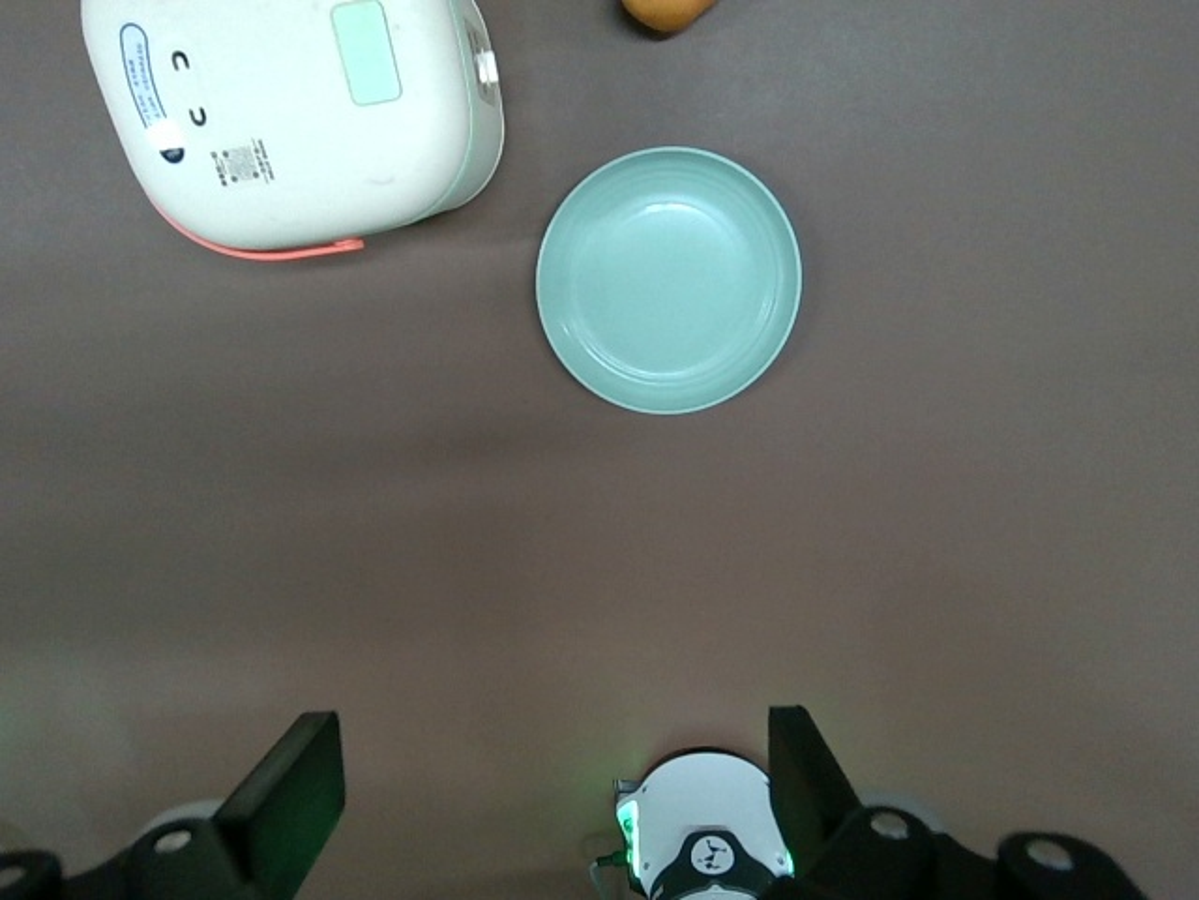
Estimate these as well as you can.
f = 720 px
[request] Does hugging the left side of the frame give less or more clearance from the pale green button seen at 371,51 than hugging the right side?
[reply] Less
[request] To move the pale green button seen at 371,51 away from the middle of the image, do I slide it left or right?
[reply] Left
